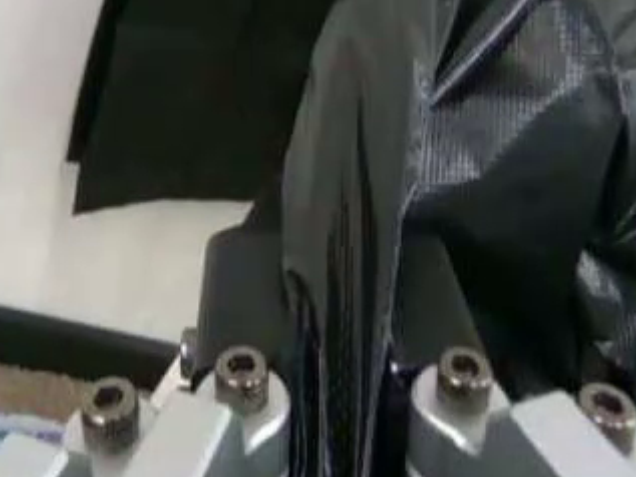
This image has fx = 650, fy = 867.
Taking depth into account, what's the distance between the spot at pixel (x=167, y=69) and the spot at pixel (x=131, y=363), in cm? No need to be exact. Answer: 28 cm
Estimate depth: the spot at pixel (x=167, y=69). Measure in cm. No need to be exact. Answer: 39 cm
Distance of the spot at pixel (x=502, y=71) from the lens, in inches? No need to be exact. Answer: 5 in
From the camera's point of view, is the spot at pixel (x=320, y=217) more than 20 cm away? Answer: No
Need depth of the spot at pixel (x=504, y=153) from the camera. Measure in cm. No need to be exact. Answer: 13 cm
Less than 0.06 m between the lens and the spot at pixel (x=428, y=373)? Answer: No
